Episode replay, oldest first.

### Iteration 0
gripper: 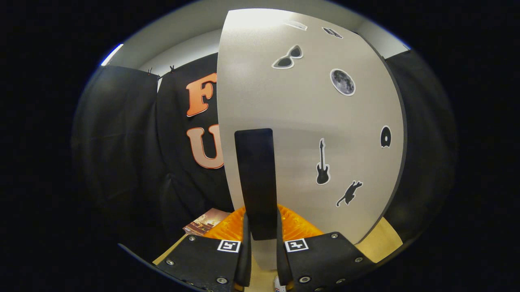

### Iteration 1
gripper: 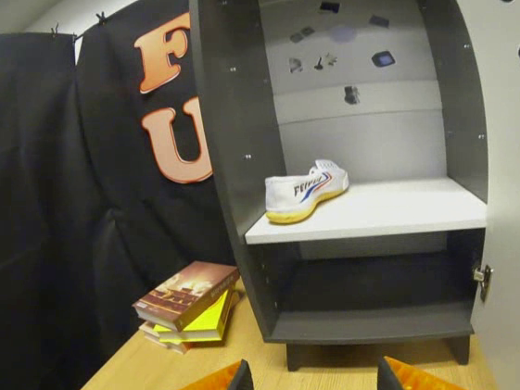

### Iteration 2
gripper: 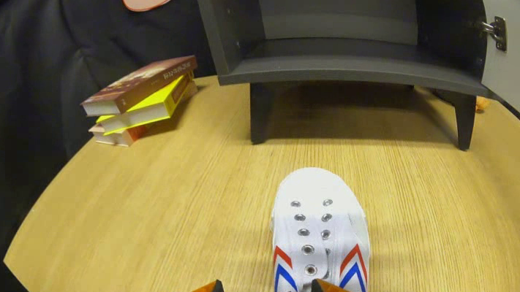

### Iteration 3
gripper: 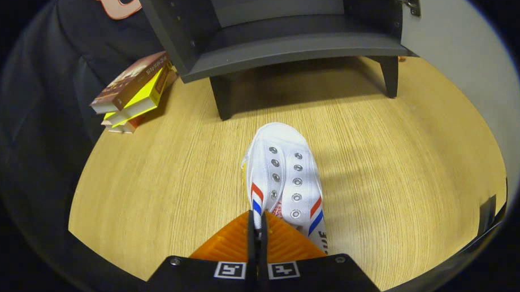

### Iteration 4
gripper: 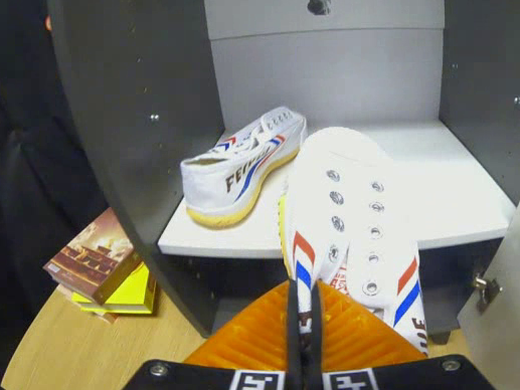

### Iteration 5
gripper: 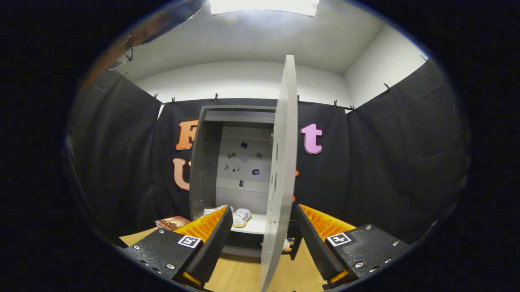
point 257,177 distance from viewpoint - 75.4 centimetres.
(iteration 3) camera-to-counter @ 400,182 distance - 18.2 centimetres.
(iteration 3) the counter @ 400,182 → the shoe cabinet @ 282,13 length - 44.5 centimetres.
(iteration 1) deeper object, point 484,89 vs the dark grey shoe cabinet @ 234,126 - The dark grey shoe cabinet @ 234,126.
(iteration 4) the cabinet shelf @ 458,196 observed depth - 26.7 centimetres.
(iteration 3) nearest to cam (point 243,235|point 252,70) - Point 243,235.
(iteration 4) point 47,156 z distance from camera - 77.1 centimetres.
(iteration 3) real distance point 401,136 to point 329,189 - 15.0 centimetres.
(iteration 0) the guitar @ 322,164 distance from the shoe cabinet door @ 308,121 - 6.7 centimetres.
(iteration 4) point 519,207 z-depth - 20.3 centimetres.
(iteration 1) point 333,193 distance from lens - 46.4 centimetres.
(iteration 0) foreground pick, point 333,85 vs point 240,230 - Point 240,230.
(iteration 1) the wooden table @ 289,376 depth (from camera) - 43.3 centimetres.
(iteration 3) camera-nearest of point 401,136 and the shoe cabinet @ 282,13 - Point 401,136.
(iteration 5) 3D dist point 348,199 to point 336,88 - 149.3 centimetres.
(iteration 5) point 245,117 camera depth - 57.2 centimetres.
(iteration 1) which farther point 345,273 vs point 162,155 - Point 162,155.
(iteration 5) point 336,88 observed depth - 141.5 centimetres.
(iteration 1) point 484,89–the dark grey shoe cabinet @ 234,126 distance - 31.2 centimetres.
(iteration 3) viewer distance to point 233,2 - 29.0 centimetres.
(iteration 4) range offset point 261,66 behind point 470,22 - 16.5 centimetres.
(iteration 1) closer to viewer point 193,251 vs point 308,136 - Point 308,136.
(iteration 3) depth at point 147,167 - 28.1 centimetres.
